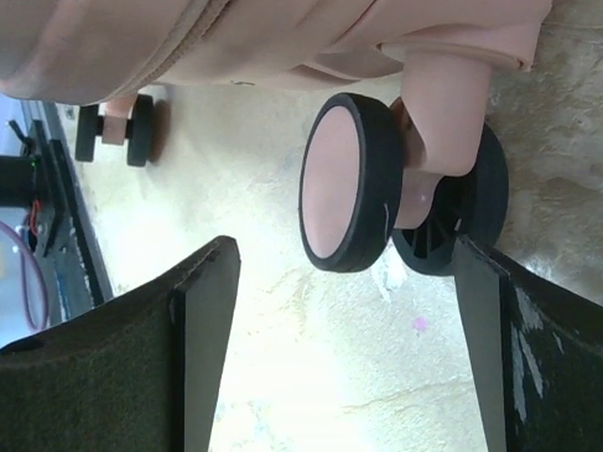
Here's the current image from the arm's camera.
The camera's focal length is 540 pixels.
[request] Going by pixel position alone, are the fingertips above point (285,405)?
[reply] Yes.
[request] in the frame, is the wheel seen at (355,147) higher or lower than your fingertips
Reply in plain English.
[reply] In the frame, the wheel seen at (355,147) appears higher than the fingertips.
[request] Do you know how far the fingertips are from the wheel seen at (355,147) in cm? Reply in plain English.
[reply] Measured from the fingertips, the wheel seen at (355,147) is 3.0 centimetres away.
